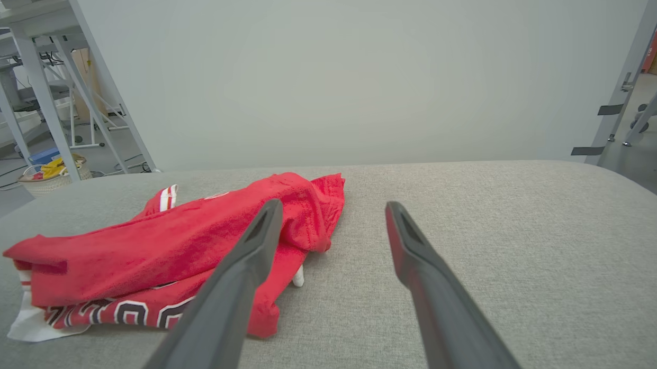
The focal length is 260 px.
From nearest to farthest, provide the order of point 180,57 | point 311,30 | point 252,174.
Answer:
point 252,174 < point 311,30 < point 180,57

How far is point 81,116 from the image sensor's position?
2184mm

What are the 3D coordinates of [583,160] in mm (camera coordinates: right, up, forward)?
(584, 55, 580)

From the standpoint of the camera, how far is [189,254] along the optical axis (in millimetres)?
212

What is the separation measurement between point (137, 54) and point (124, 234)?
0.617 metres

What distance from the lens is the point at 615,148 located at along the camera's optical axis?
0.560 metres

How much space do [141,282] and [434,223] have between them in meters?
0.283

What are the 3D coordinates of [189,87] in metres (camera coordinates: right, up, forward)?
(-0.353, 0.247, 0.648)

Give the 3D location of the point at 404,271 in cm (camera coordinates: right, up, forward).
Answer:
(2.4, -2.8, 8.4)

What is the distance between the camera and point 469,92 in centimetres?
54.5

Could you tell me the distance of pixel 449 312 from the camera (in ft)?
0.211

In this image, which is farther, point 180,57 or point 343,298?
point 180,57

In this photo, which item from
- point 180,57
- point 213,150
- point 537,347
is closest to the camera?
point 537,347

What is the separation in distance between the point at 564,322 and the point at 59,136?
4.978 feet

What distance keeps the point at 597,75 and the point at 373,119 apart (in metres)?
0.442

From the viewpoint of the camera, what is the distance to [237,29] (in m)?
0.554

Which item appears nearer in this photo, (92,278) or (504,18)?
(92,278)

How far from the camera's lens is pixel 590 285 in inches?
8.22

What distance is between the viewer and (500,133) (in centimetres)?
57.8

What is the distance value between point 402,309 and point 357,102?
48.4 cm

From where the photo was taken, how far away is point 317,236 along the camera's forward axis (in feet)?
0.769

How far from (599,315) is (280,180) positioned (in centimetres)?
27.9
